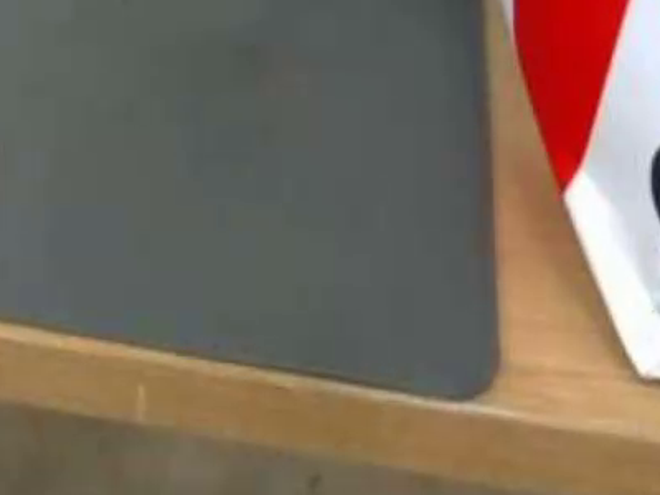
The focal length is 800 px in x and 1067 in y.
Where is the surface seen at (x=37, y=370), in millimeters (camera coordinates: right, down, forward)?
(-97, 31, 259)

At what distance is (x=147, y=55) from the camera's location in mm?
357

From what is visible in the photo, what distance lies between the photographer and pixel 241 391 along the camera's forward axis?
0.25 meters

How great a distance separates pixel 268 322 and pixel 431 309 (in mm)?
55

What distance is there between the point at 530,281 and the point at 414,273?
40mm

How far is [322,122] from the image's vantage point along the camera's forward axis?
33.2cm

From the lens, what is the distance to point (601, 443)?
0.25 m

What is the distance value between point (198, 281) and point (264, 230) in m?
0.03

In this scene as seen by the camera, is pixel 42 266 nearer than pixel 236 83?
Yes

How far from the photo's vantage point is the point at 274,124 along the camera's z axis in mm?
329

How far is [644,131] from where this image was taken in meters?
0.23

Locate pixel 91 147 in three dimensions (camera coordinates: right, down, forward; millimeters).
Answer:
(-96, -30, 312)

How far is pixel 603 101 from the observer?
23.9 cm

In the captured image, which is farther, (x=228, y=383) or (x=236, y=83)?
(x=236, y=83)

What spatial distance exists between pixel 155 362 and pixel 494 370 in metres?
0.11

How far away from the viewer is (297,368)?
253mm

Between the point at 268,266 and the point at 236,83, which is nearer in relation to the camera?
the point at 268,266

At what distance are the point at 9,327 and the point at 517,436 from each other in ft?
0.54

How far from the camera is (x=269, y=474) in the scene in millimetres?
1159

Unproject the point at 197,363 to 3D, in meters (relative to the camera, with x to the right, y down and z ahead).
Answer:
(-0.042, 0.028, 0.253)

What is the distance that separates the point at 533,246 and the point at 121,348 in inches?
5.85
